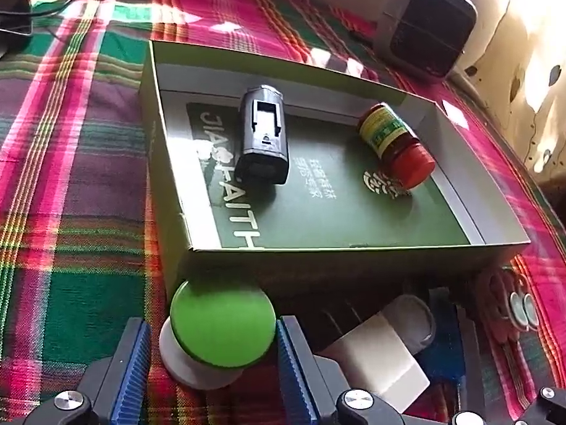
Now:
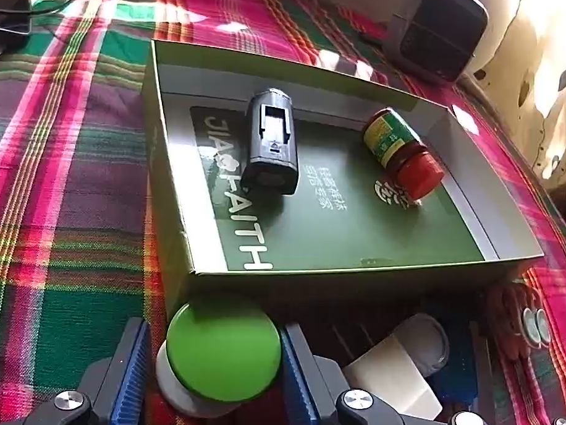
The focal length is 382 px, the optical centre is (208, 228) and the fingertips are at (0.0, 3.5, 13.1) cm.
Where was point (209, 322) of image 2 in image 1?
[207, 296]
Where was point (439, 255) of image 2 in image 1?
[425, 240]
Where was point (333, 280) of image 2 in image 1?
[323, 259]
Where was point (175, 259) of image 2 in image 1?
[173, 242]
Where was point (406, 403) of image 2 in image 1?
[393, 377]
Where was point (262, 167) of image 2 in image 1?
[254, 158]
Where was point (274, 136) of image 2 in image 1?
[266, 129]
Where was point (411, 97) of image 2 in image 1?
[400, 93]
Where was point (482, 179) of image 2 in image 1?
[469, 170]
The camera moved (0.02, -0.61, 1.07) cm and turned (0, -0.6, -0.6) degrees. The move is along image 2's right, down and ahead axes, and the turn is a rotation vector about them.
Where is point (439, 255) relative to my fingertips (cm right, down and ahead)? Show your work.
In image 1: (425, 240)
Lens distortion: too large to triangulate
Depth by eye ≈ 19.7 cm
Right of the camera ≈ 13.7 cm
Down from the camera ≈ 1.6 cm
From the fingertips = (right, down, depth) - fingertips = (13.7, 1.6, 19.7) - (0.0, 3.5, 13.1) = (13.7, -1.9, 6.6) cm
Between the fingers? no
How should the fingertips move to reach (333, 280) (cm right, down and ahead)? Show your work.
In image 1: (323, 259)
Lens distortion: small
With the camera's turn undone = (323, 259) rotated by (0, 0.6, 0.6) degrees = (327, 260)
Parallax in y = 260 - 280 = -20 px
Pixels from centre = 260 - 228 = 32 px
Depth = (focal length × move down - pixels from centre × move ahead) / parallax = (382 × (-0.61) - 32 × 1.07) / (-20) = (-233.02 - 34.24) / (-20) = -267.26 / (-20) = 13.4 cm
Right of the camera ≈ 4.5 cm
Down from the camera ≈ 1.9 cm
From the fingertips = (right, down, depth) - fingertips = (4.5, 1.9, 13.4) - (0.0, 3.5, 13.1) = (4.5, -1.6, 0.3) cm
Between the fingers? maybe
